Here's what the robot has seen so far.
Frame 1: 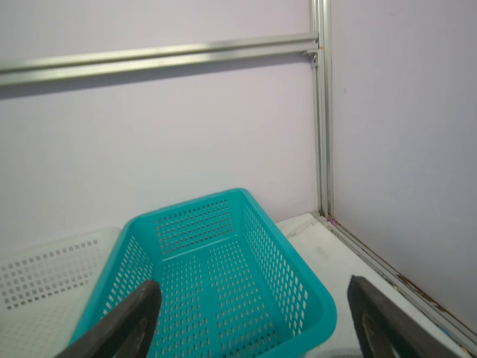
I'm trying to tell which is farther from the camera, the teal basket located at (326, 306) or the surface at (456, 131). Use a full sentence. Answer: Between the teal basket located at (326, 306) and the surface at (456, 131), the greater distance from the camera belongs to the surface at (456, 131).
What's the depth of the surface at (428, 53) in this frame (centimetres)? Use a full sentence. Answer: From the lens, the surface at (428, 53) is about 25.2cm away.
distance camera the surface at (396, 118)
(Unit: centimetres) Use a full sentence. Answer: The range from the camera to the surface at (396, 118) is 31.6cm.
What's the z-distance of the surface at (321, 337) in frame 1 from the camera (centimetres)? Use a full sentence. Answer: The surface at (321, 337) in frame 1 has a depth from the camera of 17.6cm.
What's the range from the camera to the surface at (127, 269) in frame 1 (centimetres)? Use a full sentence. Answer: The z-distance from the camera to the surface at (127, 269) in frame 1 is 34.7cm.
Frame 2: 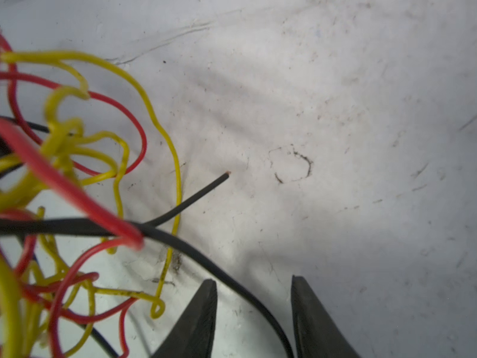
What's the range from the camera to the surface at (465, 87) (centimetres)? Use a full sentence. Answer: Measured from the camera, the surface at (465, 87) is 8.3cm away.
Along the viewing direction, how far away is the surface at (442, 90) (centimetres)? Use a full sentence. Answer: The surface at (442, 90) has a depth from the camera of 8.6cm.
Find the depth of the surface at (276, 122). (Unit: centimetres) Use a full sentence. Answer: The distance between the lens and the surface at (276, 122) is 11.3cm.
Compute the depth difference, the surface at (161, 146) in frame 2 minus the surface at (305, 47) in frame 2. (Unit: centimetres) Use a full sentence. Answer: Subtracting the depth of the surface at (305, 47) in frame 2 from that of the surface at (161, 146) in frame 2 gives 3.0cm.
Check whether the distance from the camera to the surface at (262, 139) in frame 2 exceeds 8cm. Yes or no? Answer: Yes
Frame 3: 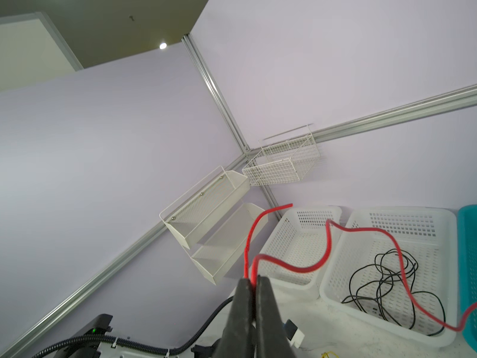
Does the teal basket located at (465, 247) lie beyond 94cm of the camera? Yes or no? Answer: No
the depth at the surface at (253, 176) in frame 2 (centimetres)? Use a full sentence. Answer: Seen from the camera, the surface at (253, 176) in frame 2 lies at a depth of 11.5cm.
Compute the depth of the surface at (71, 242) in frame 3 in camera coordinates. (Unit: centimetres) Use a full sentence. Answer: The surface at (71, 242) in frame 3 sits 62.8cm from the camera.
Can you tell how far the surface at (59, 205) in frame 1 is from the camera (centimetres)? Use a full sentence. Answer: In camera coordinates, the surface at (59, 205) in frame 1 has a depth of 42.7cm.
